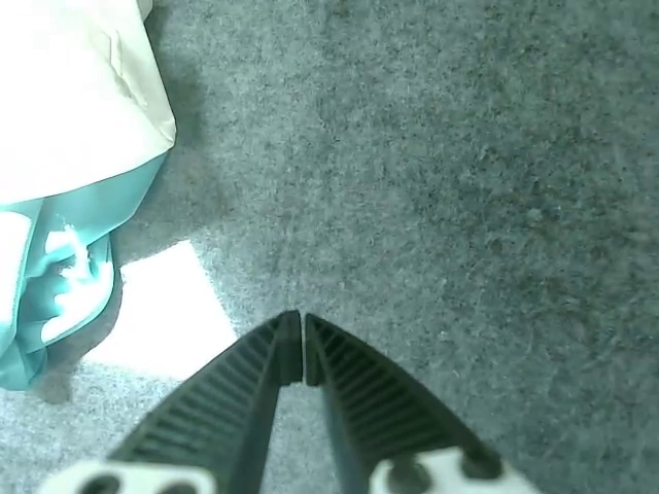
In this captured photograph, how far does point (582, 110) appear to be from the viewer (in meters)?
0.245

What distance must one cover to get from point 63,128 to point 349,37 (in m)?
0.149

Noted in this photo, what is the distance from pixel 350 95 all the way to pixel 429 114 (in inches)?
1.73

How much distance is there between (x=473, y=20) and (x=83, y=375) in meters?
0.290

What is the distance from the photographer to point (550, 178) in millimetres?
247

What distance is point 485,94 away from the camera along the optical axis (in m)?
0.248

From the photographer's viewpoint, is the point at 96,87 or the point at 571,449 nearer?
the point at 96,87

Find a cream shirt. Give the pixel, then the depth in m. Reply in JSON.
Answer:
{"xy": [73, 93], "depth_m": 0.186}

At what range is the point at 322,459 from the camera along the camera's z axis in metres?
0.255

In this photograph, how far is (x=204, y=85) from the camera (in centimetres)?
25.6

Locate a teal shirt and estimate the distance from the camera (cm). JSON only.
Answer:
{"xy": [58, 262], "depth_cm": 24.1}

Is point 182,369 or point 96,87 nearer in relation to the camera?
point 96,87

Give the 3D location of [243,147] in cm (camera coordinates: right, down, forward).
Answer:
(-4.6, -5.5, 25.5)

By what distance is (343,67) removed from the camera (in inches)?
9.90

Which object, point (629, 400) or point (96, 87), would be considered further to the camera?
point (629, 400)

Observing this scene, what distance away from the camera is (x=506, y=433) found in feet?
0.827

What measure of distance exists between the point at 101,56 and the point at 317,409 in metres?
0.198

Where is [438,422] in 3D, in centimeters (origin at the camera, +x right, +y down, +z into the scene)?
(2.1, 3.3, 8.7)

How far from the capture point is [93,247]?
0.820ft
